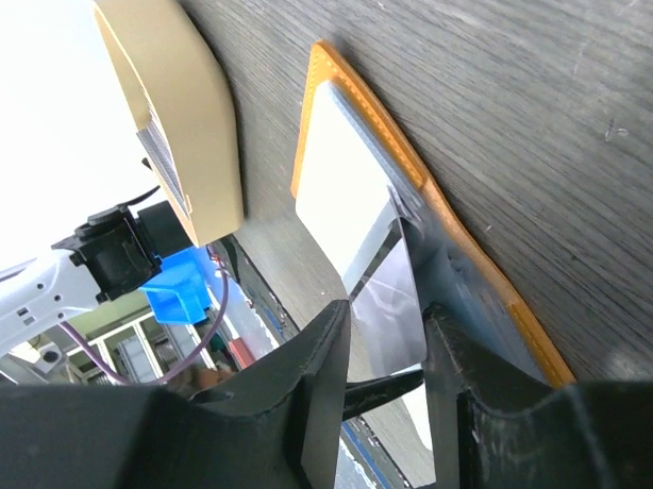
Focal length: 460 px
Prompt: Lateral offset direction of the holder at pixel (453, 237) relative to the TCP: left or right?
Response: right

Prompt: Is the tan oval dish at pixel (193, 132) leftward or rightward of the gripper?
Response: left

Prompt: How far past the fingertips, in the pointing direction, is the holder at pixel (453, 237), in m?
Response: 0.008

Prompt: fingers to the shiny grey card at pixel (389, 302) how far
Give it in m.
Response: 0.013

